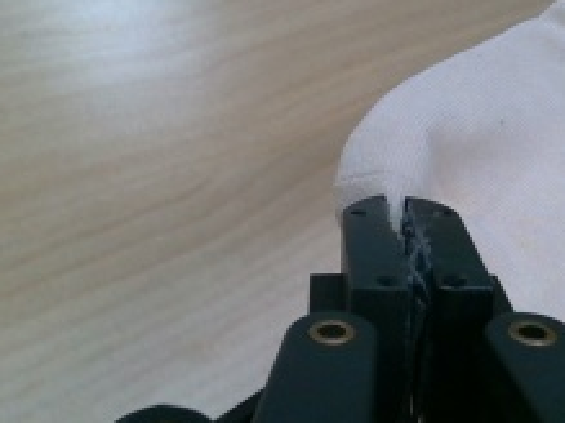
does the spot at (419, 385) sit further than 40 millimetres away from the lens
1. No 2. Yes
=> 2
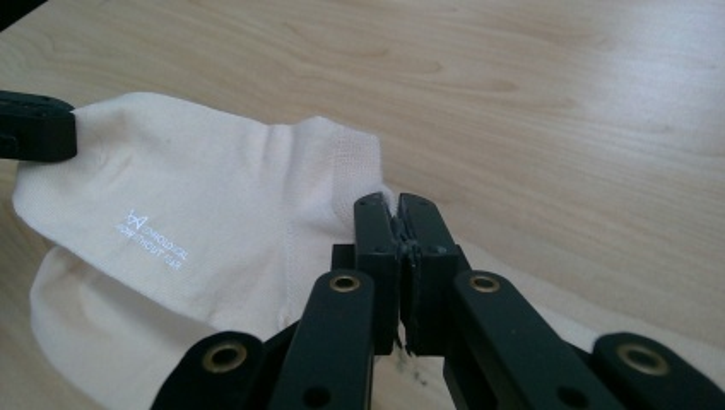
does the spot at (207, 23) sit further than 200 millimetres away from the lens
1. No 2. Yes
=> 2
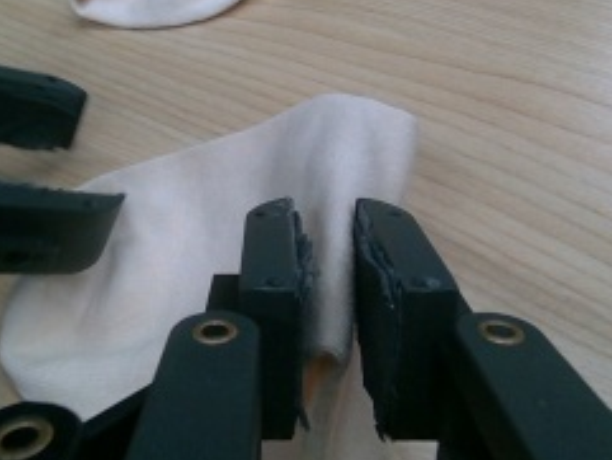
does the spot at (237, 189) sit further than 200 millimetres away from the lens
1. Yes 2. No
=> 2
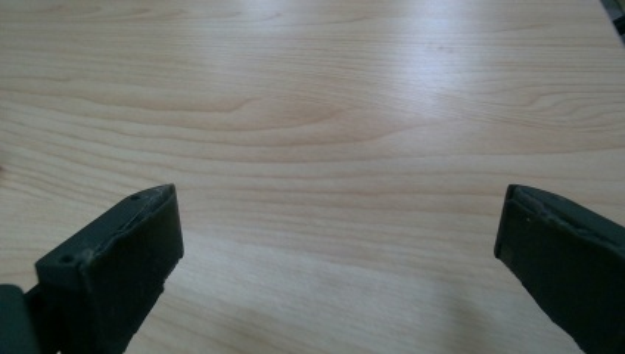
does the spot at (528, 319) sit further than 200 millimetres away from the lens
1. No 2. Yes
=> 1
